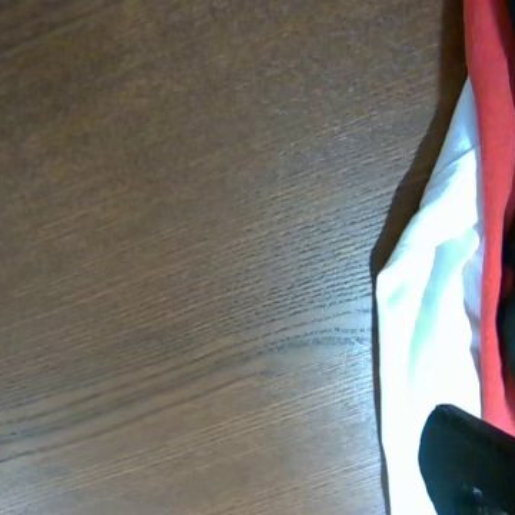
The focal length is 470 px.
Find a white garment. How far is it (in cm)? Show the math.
Position in the image: (429, 278)
Opposite edges: (376, 296), (479, 298)
Apparent size = sqrt((479 - 376)^2 + (298 - 296)^2) = 103 px
Real size ≈ 4.6 cm
Distance from the camera = focal length * real size / apparent size = 470 * 4.6 / 103 = 21.0 cm
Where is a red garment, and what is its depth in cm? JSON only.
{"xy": [492, 55], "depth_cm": 17.3}
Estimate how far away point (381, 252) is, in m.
0.212
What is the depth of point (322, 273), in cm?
21.4
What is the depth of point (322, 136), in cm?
19.5
